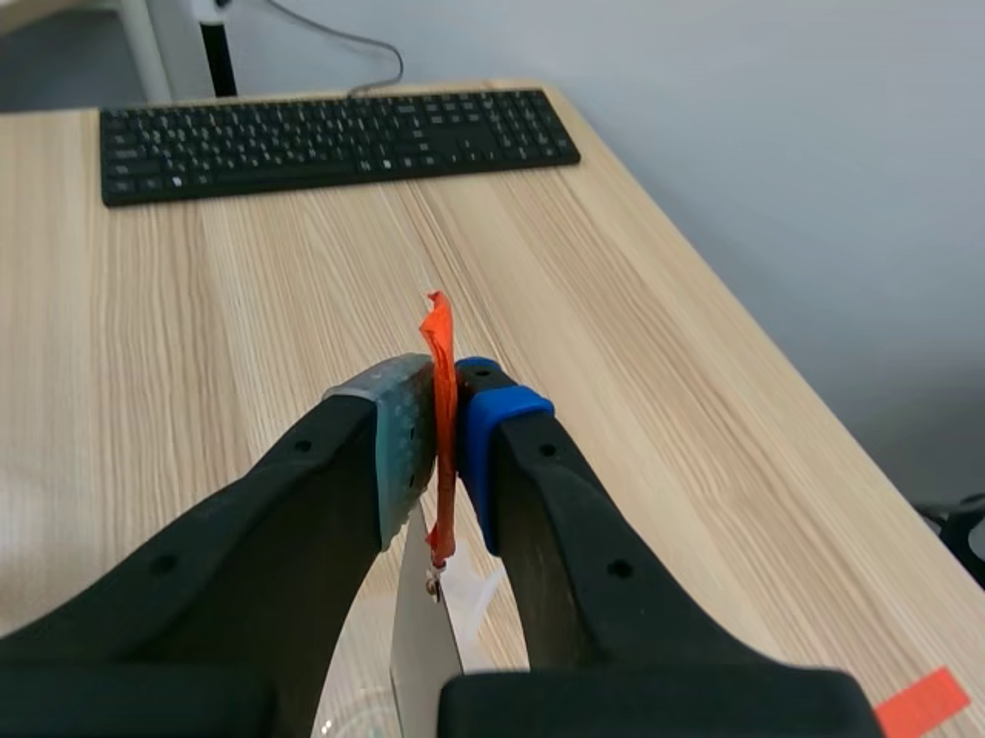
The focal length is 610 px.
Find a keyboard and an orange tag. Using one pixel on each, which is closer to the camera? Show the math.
Keyboard: at (176, 152), depth ≈ 48.4 cm
Orange tag: at (928, 703), depth ≈ 32.3 cm
Compare the depths: 32.3 < 48.4
Answer: orange tag
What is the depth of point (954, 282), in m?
0.674
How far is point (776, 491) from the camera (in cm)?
39.2
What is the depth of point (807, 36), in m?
0.561
